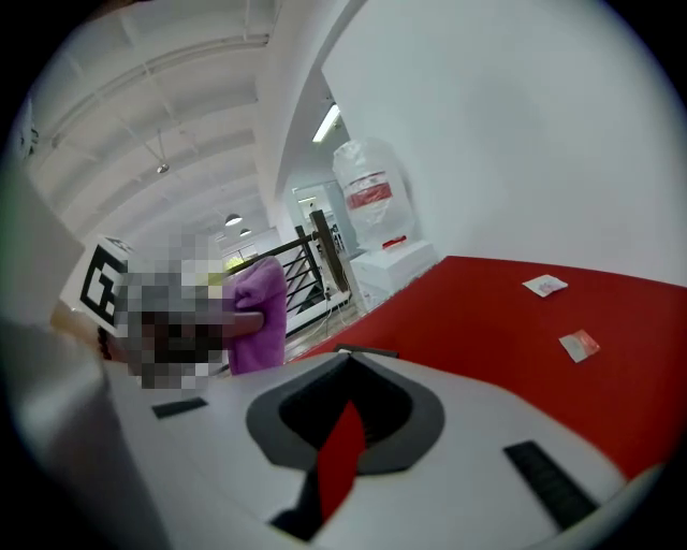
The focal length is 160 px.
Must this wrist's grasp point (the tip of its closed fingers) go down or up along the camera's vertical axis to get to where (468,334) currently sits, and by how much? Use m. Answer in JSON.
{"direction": "down", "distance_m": 0.074}

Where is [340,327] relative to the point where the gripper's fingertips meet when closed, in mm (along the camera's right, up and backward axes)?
(-53, -569, -1691)

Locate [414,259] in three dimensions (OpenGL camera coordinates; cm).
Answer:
(27.4, 5.3, -61.4)

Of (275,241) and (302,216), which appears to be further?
(275,241)

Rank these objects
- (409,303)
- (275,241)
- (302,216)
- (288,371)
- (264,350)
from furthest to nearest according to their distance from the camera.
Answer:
(275,241) > (302,216) > (409,303) > (264,350) > (288,371)

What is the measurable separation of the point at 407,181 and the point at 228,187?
18.166 feet

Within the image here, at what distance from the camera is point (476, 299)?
35.3 cm

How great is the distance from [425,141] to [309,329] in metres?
2.103

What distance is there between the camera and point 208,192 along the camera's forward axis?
3.698 m

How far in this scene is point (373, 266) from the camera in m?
0.632

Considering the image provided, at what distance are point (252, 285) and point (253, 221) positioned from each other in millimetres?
5481

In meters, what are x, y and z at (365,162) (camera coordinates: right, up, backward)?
(0.071, 0.404, -0.526)

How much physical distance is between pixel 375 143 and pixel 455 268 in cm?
55.9

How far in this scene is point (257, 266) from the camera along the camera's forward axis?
16.8 centimetres

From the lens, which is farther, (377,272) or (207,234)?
(207,234)

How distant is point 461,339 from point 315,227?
2.056 meters

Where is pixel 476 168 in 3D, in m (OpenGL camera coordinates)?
(0.436, 0.351, -0.399)

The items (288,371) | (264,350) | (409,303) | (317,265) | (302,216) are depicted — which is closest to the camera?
(288,371)

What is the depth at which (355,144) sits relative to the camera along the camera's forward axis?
1.704 feet

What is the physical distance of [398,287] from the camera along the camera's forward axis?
59.0 centimetres

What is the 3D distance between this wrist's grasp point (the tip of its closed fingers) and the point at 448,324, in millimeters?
328

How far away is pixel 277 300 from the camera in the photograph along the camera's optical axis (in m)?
0.171

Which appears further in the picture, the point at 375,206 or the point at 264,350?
the point at 375,206

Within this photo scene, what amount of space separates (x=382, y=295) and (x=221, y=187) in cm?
569.6

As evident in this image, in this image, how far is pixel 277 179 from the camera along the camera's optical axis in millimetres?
2522

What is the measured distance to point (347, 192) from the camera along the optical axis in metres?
0.615

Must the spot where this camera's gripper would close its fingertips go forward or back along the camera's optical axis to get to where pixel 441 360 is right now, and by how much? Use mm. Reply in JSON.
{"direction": "forward", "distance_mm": 146}
